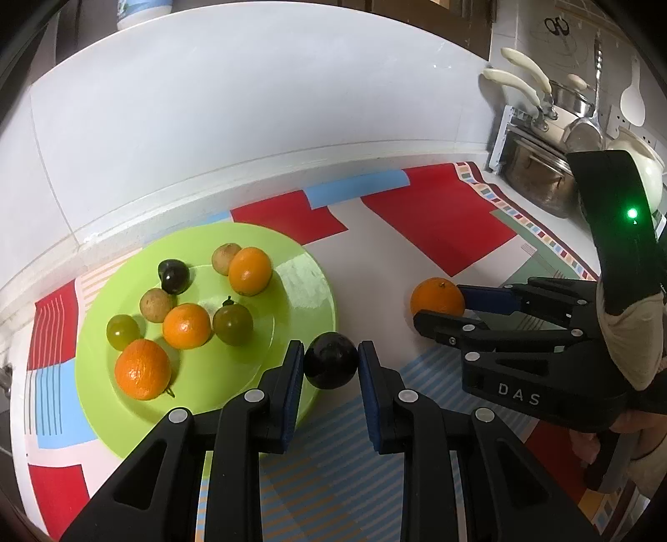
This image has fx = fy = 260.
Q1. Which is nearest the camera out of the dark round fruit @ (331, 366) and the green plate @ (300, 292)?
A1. The dark round fruit.

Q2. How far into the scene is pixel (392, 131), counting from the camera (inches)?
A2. 12.1 in.

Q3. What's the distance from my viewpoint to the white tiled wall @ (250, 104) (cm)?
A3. 20.1 cm.

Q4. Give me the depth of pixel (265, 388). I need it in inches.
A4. 3.4 in.

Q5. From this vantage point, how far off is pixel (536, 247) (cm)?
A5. 26.9 cm.

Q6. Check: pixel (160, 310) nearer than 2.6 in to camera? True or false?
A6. False.

